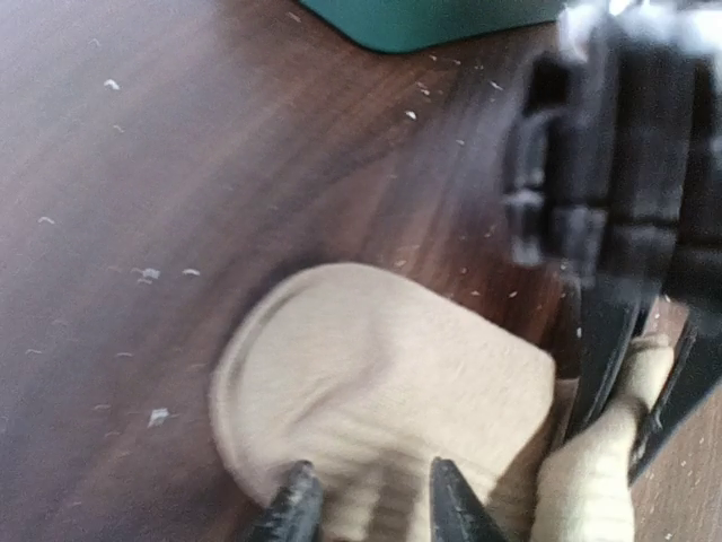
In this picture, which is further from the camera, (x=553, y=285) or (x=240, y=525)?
(x=553, y=285)

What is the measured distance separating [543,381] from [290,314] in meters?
0.090

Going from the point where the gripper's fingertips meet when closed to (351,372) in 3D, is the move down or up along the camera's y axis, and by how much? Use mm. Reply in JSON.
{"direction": "up", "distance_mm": 25}

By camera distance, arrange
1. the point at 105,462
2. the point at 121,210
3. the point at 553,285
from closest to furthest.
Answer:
the point at 105,462 → the point at 121,210 → the point at 553,285

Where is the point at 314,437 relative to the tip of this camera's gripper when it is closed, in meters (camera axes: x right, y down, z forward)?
(-0.018, -0.006, 0.012)

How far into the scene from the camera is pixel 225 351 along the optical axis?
0.111 metres

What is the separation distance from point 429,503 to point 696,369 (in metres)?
0.087

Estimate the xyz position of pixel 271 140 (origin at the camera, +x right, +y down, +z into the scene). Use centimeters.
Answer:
(-4.1, -5.8, 14.4)

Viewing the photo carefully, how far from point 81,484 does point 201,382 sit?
2.23 inches

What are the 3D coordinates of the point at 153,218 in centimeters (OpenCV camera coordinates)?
(-8.0, -2.3, 12.2)

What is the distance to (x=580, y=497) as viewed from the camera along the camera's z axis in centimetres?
8.8

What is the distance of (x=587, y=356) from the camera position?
10.0cm

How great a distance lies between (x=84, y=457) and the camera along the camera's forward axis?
0.088m

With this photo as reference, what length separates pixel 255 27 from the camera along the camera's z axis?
17.3 centimetres

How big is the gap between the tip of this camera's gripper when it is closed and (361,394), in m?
0.026

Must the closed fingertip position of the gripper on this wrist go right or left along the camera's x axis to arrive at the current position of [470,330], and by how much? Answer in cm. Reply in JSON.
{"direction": "right", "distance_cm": 3.3}

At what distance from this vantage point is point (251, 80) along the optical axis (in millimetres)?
155

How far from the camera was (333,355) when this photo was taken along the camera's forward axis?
115 mm

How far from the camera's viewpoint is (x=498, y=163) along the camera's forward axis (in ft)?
0.538

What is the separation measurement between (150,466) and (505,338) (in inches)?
4.95

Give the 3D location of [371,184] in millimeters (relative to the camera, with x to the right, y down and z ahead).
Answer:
(0, -38, 145)

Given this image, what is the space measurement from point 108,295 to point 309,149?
95 millimetres

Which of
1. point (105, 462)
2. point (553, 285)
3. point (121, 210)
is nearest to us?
point (105, 462)

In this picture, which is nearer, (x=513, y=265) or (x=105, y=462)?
(x=105, y=462)

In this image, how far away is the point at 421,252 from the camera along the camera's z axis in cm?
13.8

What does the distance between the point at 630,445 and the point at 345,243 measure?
0.386 ft
